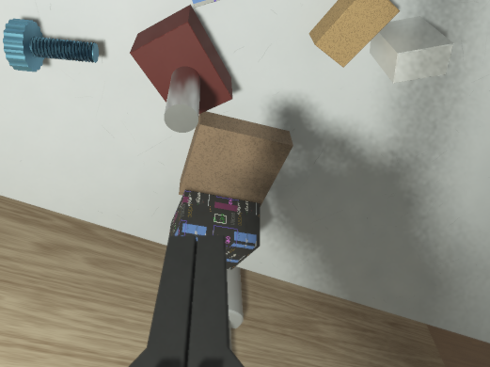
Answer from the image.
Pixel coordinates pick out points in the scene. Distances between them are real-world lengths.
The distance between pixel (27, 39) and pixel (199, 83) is 13.2 cm.
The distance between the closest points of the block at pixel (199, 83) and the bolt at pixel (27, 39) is 3.0 cm.
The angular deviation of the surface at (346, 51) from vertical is 90°.
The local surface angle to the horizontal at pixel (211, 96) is 0°.
